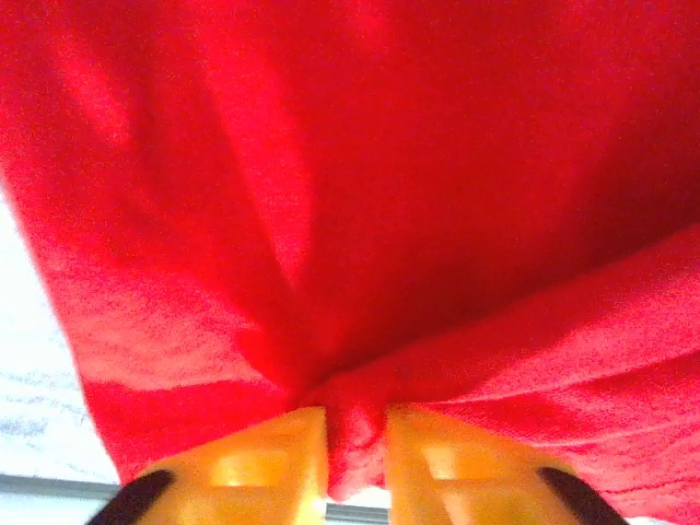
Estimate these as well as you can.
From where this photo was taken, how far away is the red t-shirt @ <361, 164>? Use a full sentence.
The camera is separated from the red t-shirt @ <361, 164> by 65 mm.
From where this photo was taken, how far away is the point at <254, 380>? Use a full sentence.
The camera is separated from the point at <254, 380> by 92 mm.
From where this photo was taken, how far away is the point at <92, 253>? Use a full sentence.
The camera is separated from the point at <92, 253> by 72 mm.
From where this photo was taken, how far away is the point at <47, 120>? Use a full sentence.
The camera is separated from the point at <47, 120> by 59 mm.
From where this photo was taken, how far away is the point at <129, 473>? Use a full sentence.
The camera is separated from the point at <129, 473> by 103 mm.
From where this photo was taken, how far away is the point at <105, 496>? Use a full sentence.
The camera is separated from the point at <105, 496> by 142 mm.
